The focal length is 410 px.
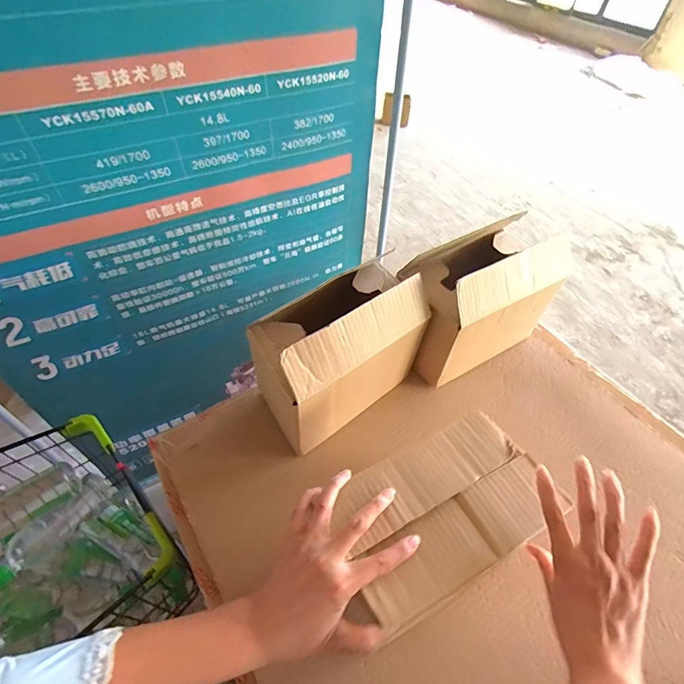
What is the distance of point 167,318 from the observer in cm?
84.4

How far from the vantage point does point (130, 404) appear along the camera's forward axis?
97.8 centimetres

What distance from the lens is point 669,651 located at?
466 millimetres

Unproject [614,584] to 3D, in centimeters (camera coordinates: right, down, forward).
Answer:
(22.9, 20.4, 34.3)

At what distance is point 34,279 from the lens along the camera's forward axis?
67.8 cm

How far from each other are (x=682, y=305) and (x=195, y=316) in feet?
7.056

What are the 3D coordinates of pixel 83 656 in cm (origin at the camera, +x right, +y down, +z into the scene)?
(-19.5, 23.7, 30.8)

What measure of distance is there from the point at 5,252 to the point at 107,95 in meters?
0.291

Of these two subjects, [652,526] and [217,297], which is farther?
[217,297]

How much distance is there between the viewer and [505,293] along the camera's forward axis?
568 millimetres

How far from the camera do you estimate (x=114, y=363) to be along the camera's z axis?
86.9 cm

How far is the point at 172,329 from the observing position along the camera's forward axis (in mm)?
873

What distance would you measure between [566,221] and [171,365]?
220.9cm

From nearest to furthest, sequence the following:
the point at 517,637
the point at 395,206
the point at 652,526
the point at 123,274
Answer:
the point at 652,526, the point at 517,637, the point at 123,274, the point at 395,206

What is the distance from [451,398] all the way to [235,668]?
46.2cm

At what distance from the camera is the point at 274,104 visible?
65.8 cm

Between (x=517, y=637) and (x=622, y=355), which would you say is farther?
(x=622, y=355)

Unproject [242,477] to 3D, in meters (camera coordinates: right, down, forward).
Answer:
(-0.138, 0.187, 0.564)

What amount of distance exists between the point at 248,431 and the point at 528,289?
45.5 cm

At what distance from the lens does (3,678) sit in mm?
290

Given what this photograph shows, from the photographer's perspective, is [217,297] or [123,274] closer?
[123,274]

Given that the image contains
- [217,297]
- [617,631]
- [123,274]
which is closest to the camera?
[617,631]

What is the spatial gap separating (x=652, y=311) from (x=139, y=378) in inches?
83.07
